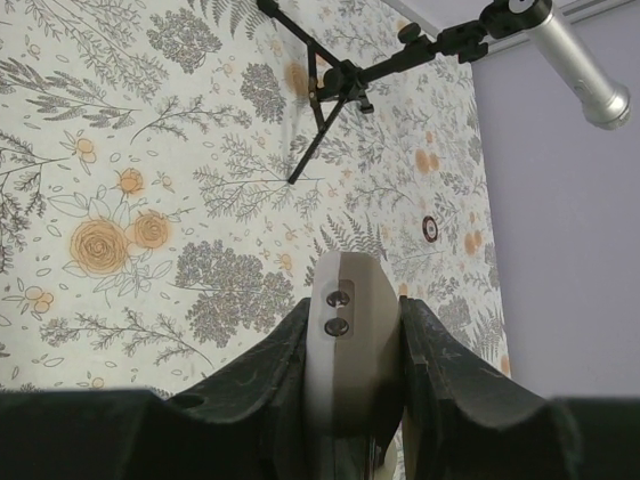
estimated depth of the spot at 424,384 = 8.3 centimetres
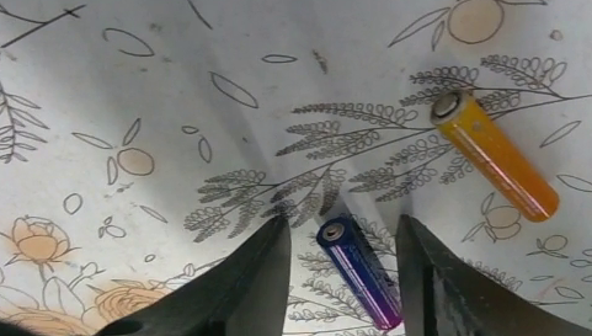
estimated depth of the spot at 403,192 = 14.0 centimetres
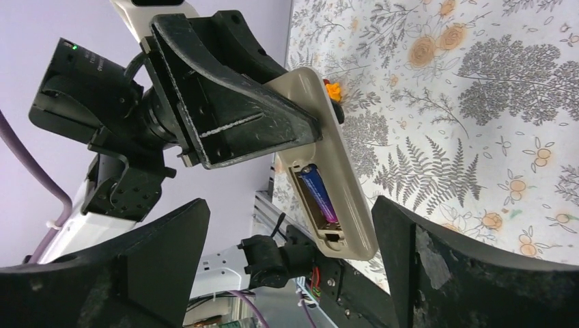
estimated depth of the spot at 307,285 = 60.7 centimetres
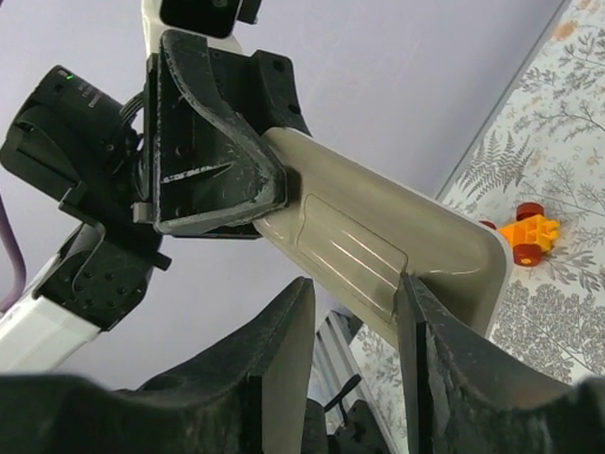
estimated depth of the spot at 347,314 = 81.8 centimetres
